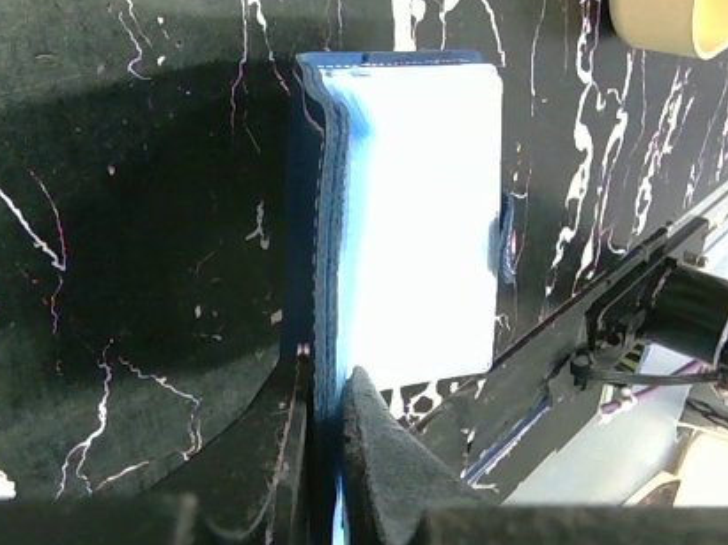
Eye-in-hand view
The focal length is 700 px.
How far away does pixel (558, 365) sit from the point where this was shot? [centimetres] Looks like 45.7 cm.
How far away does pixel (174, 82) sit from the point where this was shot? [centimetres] Looks like 17.2 cm.
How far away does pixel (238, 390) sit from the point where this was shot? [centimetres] Looks like 22.8 cm.
